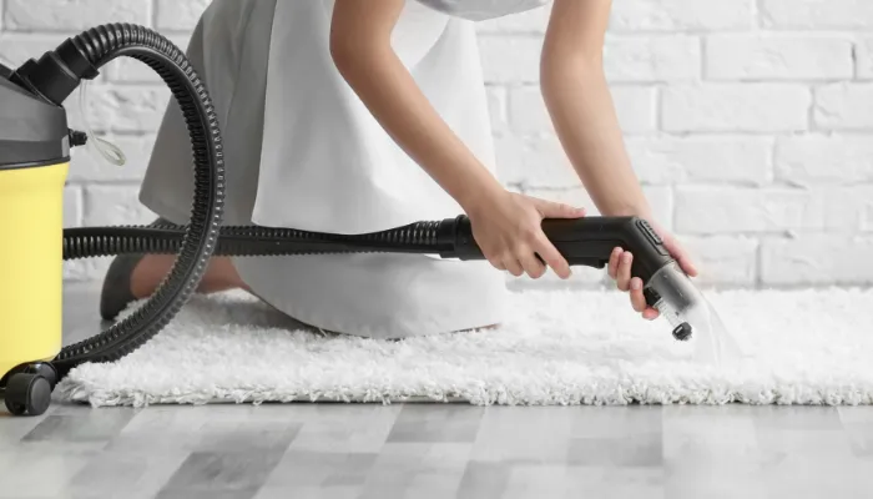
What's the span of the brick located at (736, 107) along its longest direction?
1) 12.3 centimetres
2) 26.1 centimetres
2

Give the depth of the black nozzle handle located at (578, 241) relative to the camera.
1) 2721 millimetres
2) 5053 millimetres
1

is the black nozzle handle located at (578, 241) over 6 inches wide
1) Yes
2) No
2

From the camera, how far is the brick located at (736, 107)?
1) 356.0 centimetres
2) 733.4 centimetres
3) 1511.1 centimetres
1

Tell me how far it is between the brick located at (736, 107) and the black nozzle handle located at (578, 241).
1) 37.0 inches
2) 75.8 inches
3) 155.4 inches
1

